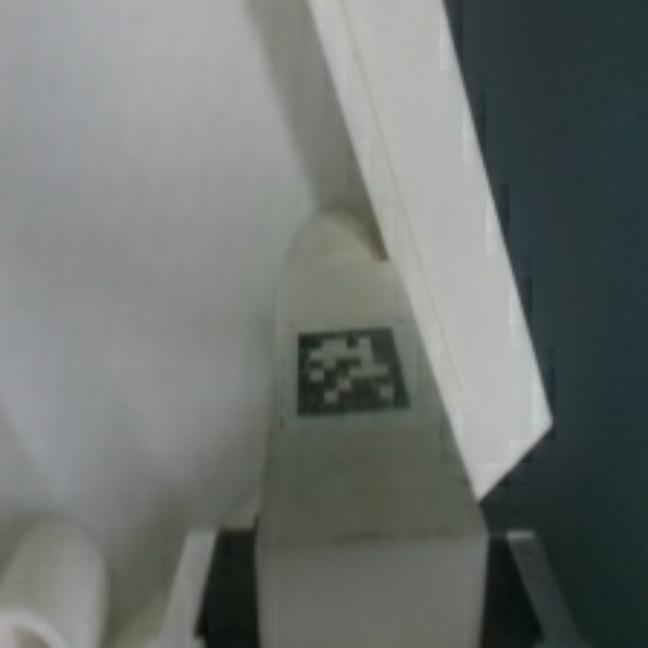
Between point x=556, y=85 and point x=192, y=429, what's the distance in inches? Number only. 5.2
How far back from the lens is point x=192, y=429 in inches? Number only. 6.1
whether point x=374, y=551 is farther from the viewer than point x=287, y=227 no
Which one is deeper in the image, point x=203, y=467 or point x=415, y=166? point x=203, y=467
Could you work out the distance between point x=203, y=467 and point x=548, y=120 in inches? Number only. 5.1
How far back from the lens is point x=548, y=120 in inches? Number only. 5.6
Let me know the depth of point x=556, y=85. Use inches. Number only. 5.6
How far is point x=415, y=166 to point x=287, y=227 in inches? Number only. 1.7
